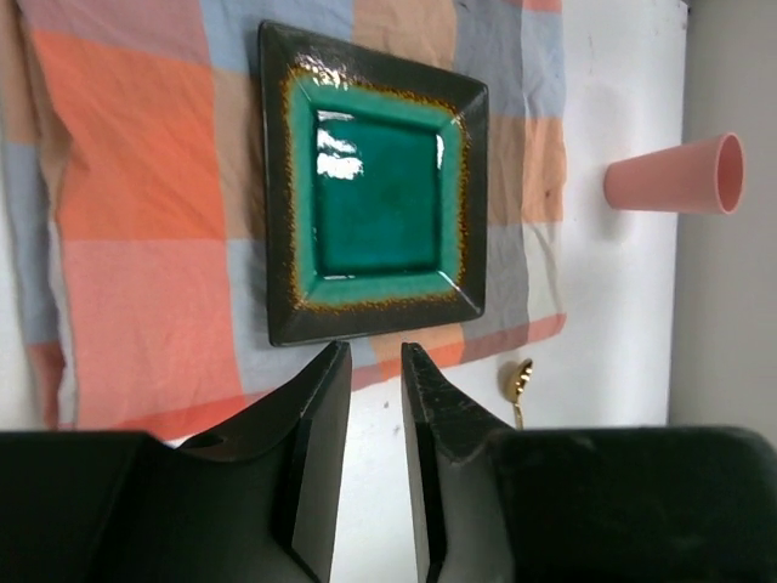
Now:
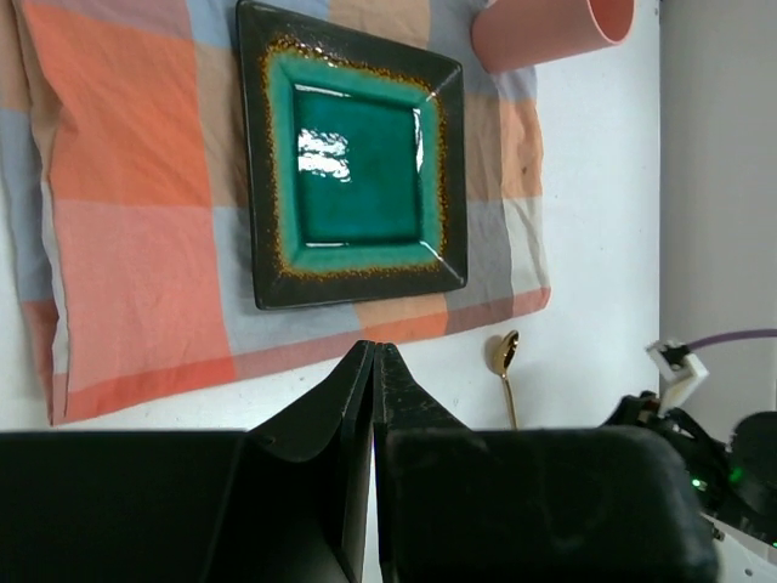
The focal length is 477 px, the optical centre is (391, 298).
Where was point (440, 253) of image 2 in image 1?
[457, 282]
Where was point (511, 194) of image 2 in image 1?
[531, 219]
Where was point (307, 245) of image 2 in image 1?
[324, 278]
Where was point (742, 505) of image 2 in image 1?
moved
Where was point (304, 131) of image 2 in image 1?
[323, 157]
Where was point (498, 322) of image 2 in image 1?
[513, 349]
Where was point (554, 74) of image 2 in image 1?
[579, 91]
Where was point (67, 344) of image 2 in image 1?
[74, 392]
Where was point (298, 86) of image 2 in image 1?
[319, 111]
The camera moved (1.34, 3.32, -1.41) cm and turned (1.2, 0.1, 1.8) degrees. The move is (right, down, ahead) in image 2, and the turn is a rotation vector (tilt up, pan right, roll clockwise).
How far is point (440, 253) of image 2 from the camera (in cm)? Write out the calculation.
Same point in image 1: (457, 282)
Lens distortion: small
Corrected for the turn = (457, 282) rotated by (-1.2, -0.1, -1.8) degrees = (456, 290)
Disparity in y = 290 - 253 = 37 px
Pixels from centre = 290 - 298 = -8 px
Depth = (focal length * move down - pixels from centre * move ahead) / disparity = (477 * 3.32 - (-8) * (-1.41)) / 37 = (1583.64 - 11.28) / 37 = 1572.36 / 37 = 42.5 cm
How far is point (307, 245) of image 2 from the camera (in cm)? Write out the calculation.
Same point in image 1: (324, 278)
Lens distortion: small
Corrected for the turn = (324, 278) rotated by (-1.2, -0.1, -1.8) degrees = (323, 290)
Disparity in y = 290 - 245 = 45 px
Pixels from centre = 290 - 298 = -8 px
Depth = (focal length * move down - pixels from centre * move ahead) / disparity = (477 * 3.32 - (-8) * (-1.41)) / 45 = (1583.64 - 11.28) / 45 = 1572.36 / 45 = 34.9 cm
